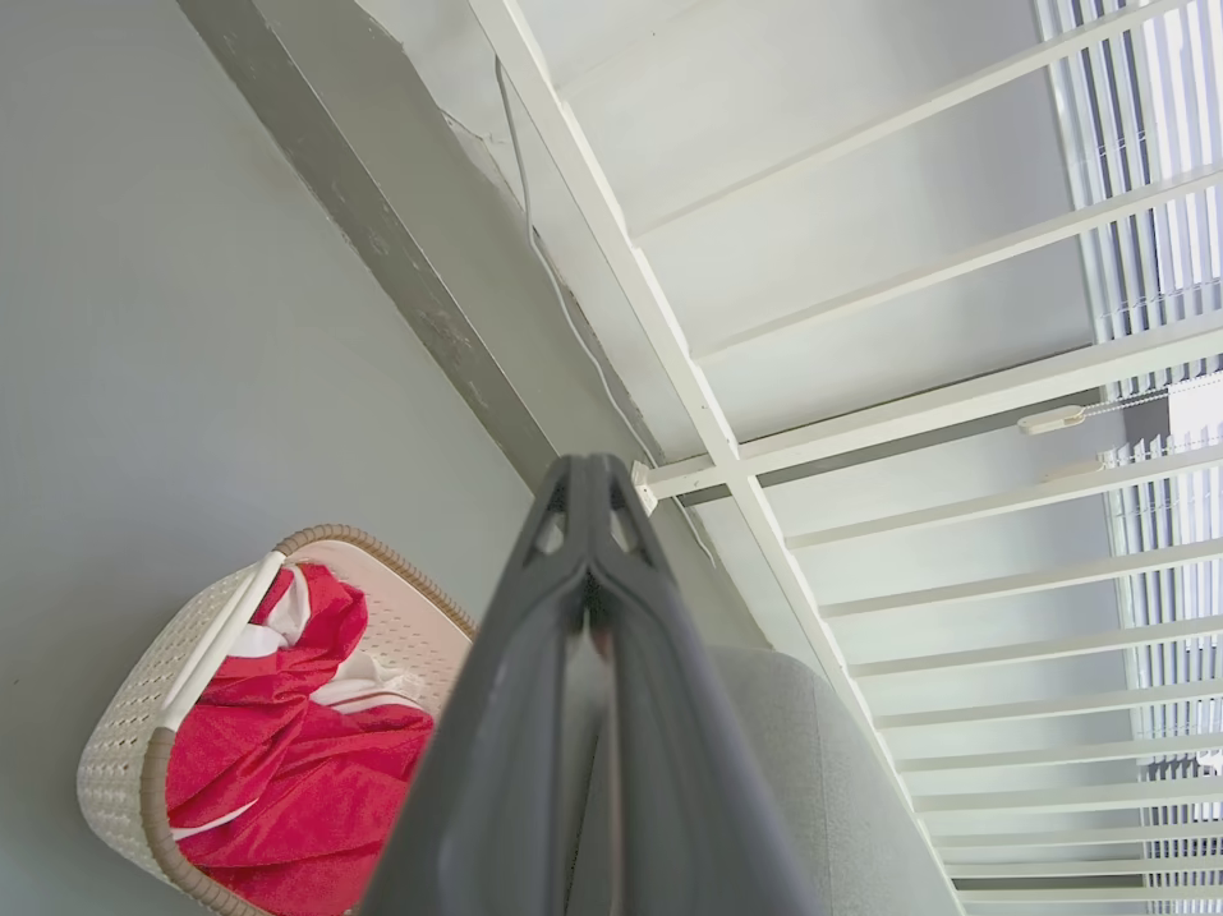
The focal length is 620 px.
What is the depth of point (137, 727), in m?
0.315
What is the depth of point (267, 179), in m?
0.639
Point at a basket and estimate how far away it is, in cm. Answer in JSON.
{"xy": [418, 634], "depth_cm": 51.7}
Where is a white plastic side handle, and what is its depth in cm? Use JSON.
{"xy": [231, 621], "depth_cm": 33.6}
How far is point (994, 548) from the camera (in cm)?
103.4
